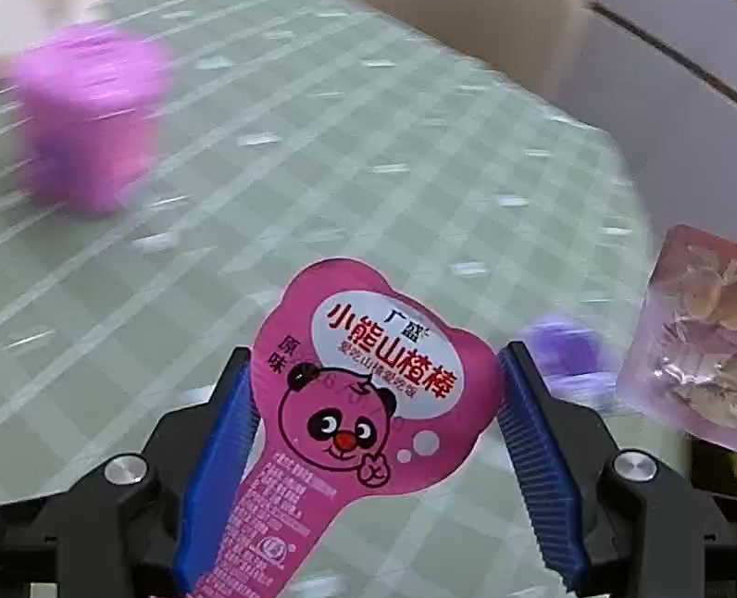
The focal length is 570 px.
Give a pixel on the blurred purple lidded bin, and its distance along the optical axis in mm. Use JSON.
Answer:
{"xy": [92, 130], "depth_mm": 274}

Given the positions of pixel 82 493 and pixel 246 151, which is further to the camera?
pixel 246 151

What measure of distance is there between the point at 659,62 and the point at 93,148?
1.143m

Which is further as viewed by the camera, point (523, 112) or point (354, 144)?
point (523, 112)

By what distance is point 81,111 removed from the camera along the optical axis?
26.4 cm

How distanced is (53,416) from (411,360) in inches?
8.48

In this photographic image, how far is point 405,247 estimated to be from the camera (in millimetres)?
391

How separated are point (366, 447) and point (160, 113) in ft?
1.226

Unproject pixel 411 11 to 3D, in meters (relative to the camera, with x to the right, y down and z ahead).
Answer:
(0.078, -0.515, 0.930)

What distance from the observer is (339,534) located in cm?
25.9

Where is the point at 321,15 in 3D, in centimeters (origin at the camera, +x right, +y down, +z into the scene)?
(-5.4, -31.7, 58.2)

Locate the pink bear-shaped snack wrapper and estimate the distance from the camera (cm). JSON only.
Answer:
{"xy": [354, 421], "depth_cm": 11.2}

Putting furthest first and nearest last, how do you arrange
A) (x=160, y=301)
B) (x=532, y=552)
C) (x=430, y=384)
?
1. (x=160, y=301)
2. (x=532, y=552)
3. (x=430, y=384)

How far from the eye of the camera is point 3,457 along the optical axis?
22.4cm

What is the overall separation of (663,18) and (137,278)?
1.136 m

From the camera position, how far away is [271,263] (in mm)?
348

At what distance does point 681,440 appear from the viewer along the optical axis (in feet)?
1.164

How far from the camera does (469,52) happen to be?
920 mm

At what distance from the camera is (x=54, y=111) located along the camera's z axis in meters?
0.265
